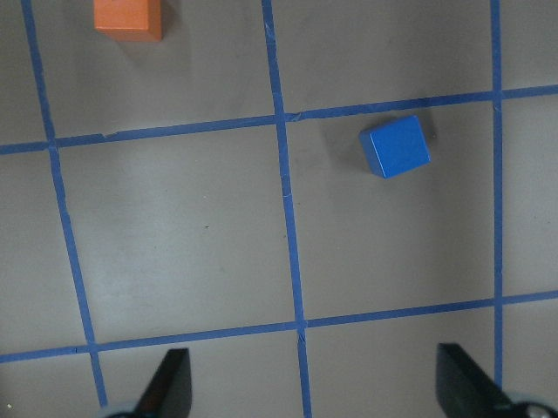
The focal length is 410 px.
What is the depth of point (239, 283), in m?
0.47
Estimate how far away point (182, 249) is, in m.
0.46
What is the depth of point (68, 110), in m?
0.43
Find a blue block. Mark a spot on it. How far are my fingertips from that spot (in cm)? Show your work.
Where the fingertips would meet: at (310, 354), depth ≈ 16.0 cm
Blue block: at (396, 148), depth ≈ 39.6 cm
Forward = object depth − fingertip depth = 39.6 − 16.0 = 23.6 cm
Right of the fingertips ≈ 10.1 cm
Down from the fingertips ≈ -11.7 cm
Straight-line distance = √(forward² + right² + down²) = √(23.6² + 10.1² + (-11.7)²) = 28.2 cm
